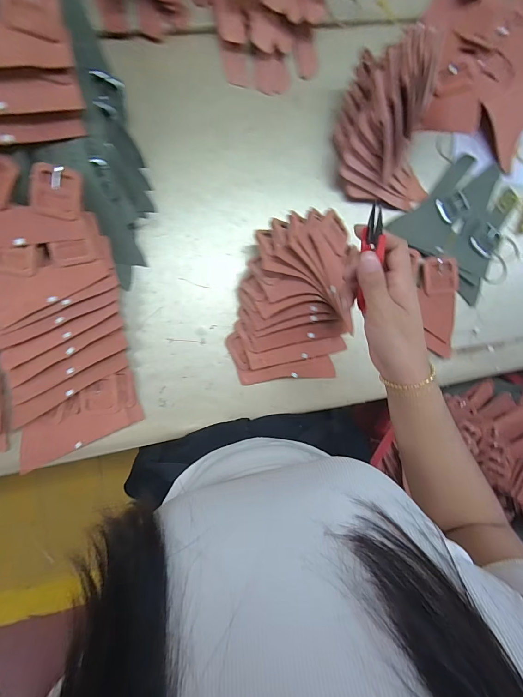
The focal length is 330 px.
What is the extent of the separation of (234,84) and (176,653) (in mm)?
585

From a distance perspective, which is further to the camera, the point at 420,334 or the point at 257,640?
the point at 420,334

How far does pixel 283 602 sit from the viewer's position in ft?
0.62

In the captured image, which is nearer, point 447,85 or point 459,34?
point 447,85

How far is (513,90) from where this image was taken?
0.47 meters

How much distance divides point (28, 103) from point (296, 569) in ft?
1.50

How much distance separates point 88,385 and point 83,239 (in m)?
0.17

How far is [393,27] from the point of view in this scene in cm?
46.4

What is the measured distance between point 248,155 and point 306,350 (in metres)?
0.28

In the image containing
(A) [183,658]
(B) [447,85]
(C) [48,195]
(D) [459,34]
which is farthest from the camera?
(D) [459,34]

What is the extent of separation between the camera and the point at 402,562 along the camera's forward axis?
19.6 centimetres

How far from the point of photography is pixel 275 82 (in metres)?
0.45

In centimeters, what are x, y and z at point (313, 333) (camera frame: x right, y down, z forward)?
(7.0, -2.0, 44.4)

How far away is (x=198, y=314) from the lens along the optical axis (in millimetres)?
453

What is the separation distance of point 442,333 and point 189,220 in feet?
1.29

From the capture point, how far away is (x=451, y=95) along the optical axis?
1.318 feet

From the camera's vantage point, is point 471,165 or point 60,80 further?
point 471,165

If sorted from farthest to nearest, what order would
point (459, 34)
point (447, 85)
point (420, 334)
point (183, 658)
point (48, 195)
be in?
point (459, 34) > point (447, 85) > point (48, 195) > point (420, 334) > point (183, 658)

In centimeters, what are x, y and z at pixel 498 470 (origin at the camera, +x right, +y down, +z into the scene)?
(43.0, 22.1, 60.2)

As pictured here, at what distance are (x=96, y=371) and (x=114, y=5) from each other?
1.494ft

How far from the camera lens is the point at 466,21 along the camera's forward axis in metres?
0.46

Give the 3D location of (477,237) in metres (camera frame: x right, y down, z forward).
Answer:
(0.314, -0.161, 0.485)

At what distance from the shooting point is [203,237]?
0.45m
